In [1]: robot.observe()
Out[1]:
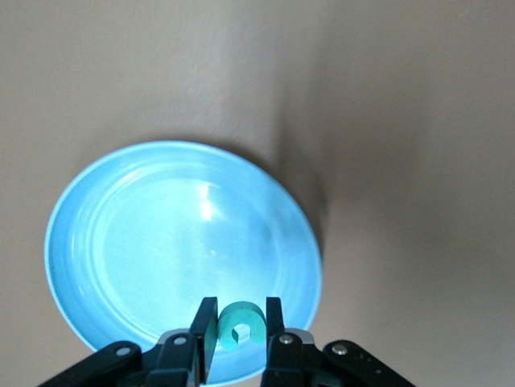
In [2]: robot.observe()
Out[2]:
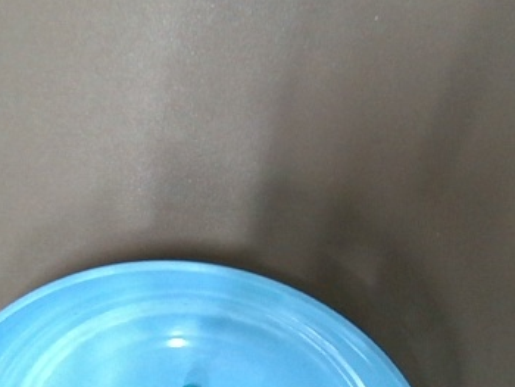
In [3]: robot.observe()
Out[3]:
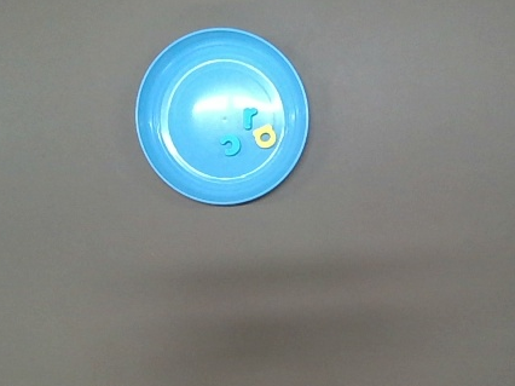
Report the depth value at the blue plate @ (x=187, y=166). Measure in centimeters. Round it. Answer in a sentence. The camera is 56 cm from the blue plate @ (x=187, y=166).
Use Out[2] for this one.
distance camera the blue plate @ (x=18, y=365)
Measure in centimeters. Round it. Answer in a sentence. That's 21 cm.
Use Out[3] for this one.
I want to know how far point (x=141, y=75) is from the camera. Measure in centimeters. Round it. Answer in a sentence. That's 57 cm.
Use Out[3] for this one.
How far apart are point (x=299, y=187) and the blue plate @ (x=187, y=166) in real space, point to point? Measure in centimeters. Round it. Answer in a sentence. They're about 13 cm apart.
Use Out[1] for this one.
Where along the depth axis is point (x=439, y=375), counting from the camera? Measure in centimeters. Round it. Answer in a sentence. It's roughly 26 cm from the lens.
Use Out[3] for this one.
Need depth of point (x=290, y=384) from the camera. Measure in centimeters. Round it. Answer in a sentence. I'd say 58 cm.
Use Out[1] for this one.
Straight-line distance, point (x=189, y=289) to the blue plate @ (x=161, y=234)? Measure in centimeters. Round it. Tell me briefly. roughly 5 cm
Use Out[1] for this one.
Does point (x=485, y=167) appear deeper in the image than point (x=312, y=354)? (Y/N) Y.
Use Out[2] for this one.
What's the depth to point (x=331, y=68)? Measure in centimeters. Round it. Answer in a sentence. Its depth is about 20 cm.
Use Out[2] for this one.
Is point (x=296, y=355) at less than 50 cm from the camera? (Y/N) Y.
